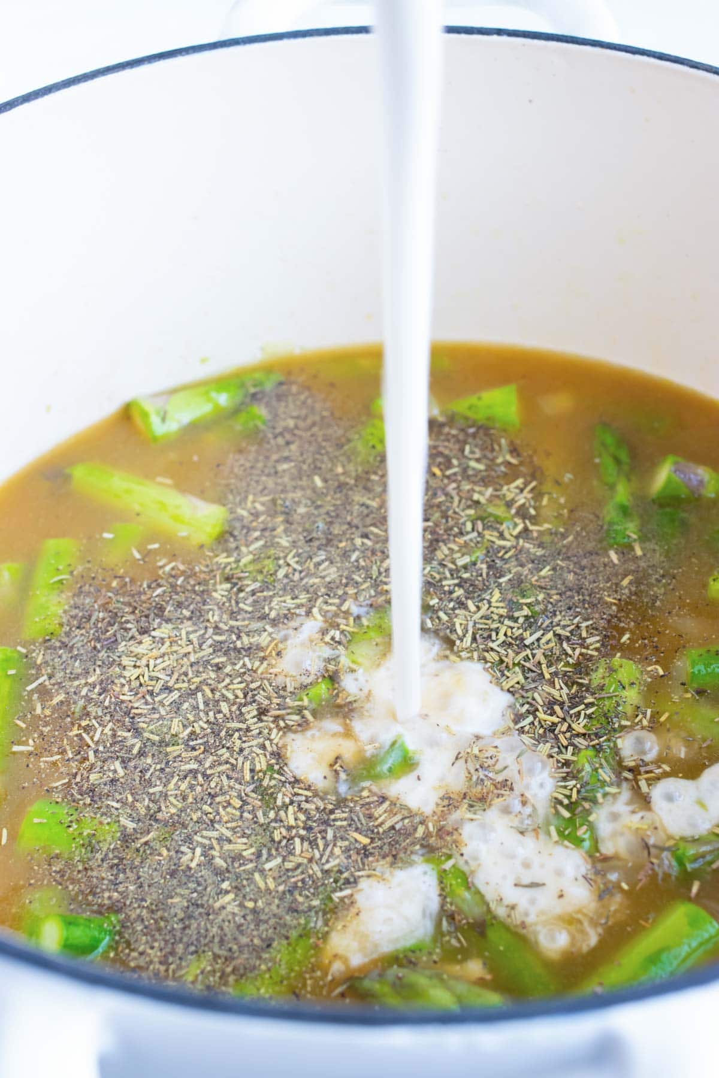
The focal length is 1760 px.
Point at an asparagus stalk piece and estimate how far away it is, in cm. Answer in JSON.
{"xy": [151, 502], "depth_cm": 42.2}
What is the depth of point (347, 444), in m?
0.439
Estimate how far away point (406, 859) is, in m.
0.343
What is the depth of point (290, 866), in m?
0.342
